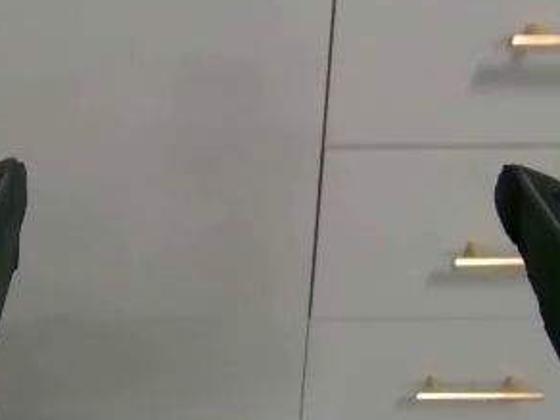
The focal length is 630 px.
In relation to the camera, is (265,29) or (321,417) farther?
(321,417)

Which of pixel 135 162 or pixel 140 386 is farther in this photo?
pixel 140 386

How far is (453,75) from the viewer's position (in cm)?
49.5

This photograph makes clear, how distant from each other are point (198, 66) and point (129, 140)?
0.295ft

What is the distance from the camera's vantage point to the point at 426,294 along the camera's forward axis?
25.28 inches

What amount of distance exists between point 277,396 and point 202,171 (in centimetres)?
32.5

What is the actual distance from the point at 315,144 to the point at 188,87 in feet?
0.376

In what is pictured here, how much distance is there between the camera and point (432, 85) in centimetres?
49.8

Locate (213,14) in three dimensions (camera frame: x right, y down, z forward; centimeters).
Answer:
(-4.8, -14.1, 45.0)

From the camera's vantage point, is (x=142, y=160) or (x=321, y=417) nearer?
(x=142, y=160)

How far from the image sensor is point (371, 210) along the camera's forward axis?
1.871 feet

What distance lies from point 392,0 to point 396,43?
0.033 m

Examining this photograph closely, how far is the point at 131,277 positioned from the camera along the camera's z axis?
0.610 metres

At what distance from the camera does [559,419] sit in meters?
0.801

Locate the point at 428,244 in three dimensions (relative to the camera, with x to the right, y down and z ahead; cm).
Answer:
(13.6, 3.2, 60.2)

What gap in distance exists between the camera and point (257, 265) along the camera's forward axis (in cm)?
60.5

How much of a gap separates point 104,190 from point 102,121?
0.071m

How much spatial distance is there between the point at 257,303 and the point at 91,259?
17.0cm

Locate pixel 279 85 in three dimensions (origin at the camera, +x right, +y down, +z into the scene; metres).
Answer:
(-0.001, -0.096, 0.489)

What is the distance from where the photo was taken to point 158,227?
1.876 feet

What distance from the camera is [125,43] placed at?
1.508 ft
